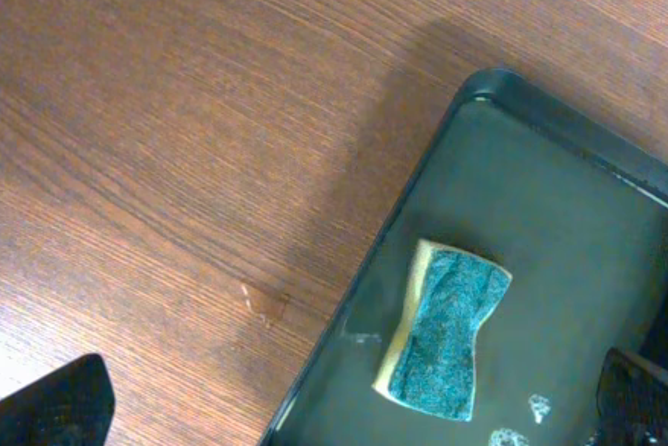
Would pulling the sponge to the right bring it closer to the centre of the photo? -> no
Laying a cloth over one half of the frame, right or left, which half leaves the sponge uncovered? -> left
